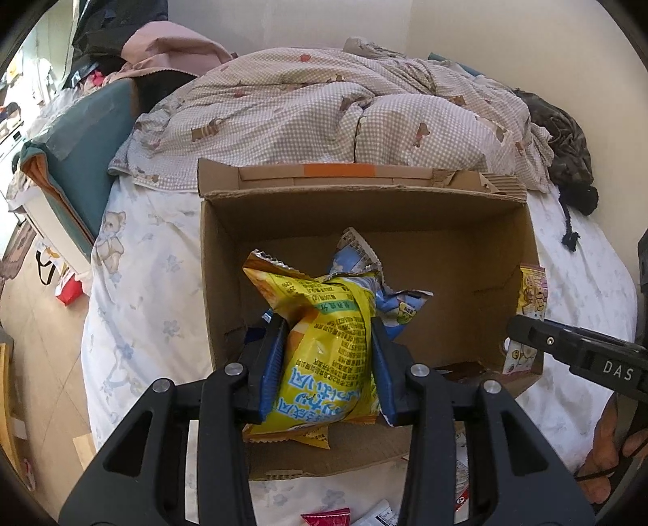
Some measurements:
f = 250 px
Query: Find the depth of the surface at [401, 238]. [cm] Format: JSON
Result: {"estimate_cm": 26.1}
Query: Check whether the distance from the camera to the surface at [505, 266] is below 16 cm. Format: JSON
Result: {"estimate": false}
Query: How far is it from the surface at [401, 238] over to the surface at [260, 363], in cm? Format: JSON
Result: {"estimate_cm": 21.8}
